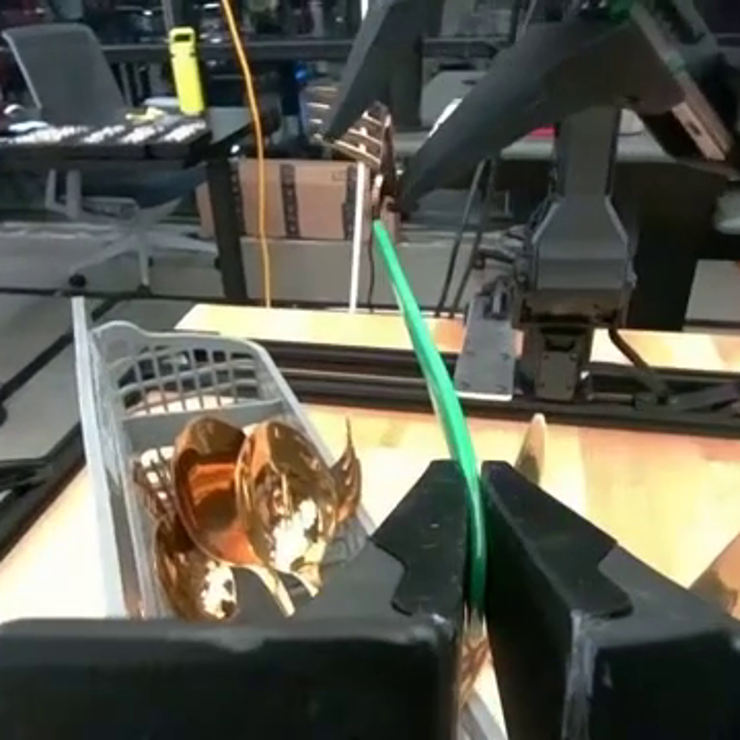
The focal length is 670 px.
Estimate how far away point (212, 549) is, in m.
0.264
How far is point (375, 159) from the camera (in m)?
0.189
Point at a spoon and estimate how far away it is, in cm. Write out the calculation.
Position in the image: (286, 482)
Opposite edges: (287, 424), (287, 570)
Span in the image = 570 - 424 = 146 px
Physical span ≈ 5.9 cm
Distance from the camera = focal length · physical span / span in the image = 670 · 5.9 / 146 = 27.1 cm
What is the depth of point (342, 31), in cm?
329.3
